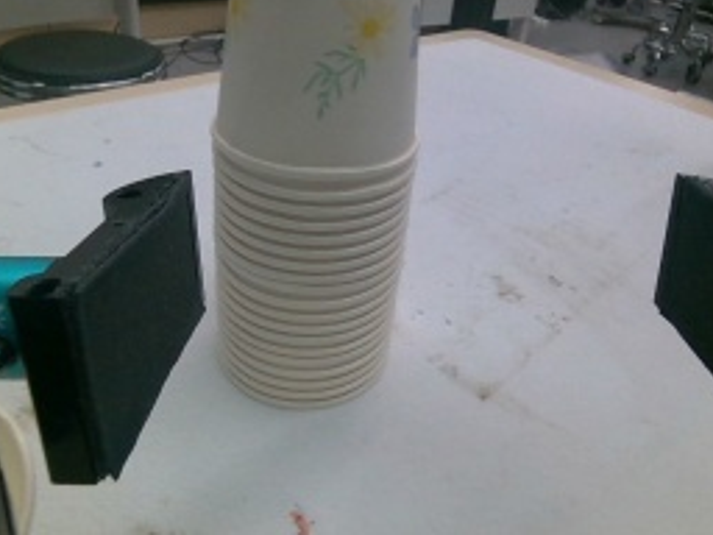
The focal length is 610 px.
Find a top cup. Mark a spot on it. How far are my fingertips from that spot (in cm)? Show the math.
Where the fingertips would meet: at (432, 233), depth ≈ 11.2 cm
Top cup: at (316, 110), depth ≈ 17.5 cm
Ahead = object depth − fingertip depth = 17.5 − 11.2 = 6.3 cm
Right of the fingertips ≈ -2.8 cm
Down from the fingertips ≈ -3.2 cm
Distance = √(ahead² + right² + down²) = √(6.3² + (-2.8)² + (-3.2)²) = 7.6 cm
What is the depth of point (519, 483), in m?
0.211
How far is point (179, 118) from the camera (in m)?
0.449
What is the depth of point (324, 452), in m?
0.212
